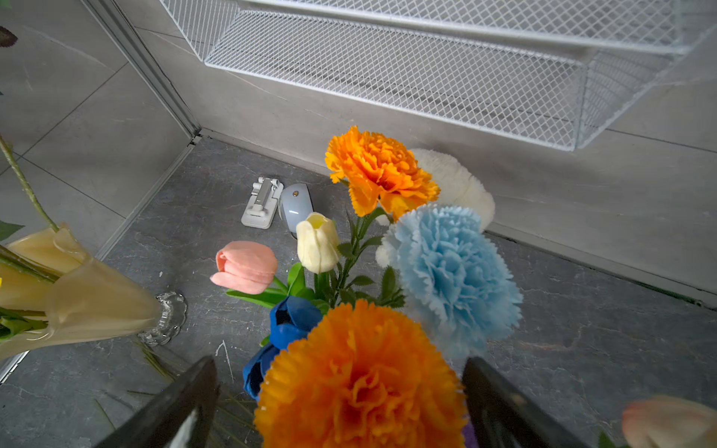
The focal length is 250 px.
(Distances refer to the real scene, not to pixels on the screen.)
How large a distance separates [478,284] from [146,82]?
2.539 feet

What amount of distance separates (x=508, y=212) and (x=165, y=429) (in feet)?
1.79

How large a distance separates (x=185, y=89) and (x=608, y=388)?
3.157 ft

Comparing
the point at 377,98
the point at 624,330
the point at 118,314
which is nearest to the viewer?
the point at 377,98

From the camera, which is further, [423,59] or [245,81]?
[245,81]

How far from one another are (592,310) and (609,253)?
109mm

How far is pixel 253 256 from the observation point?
16.9 cm

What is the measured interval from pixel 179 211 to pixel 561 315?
2.561 feet

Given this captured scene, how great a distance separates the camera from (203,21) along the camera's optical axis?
30.7 cm

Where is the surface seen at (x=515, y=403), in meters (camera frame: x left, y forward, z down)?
(-0.048, 0.070, 0.047)

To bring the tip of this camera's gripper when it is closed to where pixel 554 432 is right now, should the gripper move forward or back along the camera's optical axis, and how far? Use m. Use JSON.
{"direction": "back", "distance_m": 0.034}

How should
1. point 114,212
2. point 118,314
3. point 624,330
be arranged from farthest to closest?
1. point 114,212
2. point 624,330
3. point 118,314

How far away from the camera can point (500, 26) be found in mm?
165

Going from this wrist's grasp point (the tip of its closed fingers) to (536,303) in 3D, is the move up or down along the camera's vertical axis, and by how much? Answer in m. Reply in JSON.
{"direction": "down", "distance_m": 0.077}

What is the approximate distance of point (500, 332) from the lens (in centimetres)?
10.7

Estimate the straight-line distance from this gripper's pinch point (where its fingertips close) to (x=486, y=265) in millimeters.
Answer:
74

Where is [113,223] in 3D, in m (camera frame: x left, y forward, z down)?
(0.568, 0.612, -0.002)

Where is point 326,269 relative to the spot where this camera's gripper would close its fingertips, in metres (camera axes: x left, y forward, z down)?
(0.014, 0.080, -0.021)

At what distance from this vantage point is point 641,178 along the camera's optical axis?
32.7cm

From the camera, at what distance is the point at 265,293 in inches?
7.31

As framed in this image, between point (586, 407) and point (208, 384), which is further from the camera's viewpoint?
point (586, 407)

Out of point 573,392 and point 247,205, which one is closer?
point 573,392

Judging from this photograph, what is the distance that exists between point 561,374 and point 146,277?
0.76 metres

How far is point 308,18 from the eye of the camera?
1.071ft

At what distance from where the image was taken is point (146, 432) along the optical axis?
0.06 m

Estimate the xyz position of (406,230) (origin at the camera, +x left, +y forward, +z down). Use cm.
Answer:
(-3.0, 12.3, 0.3)

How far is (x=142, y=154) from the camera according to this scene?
625 millimetres
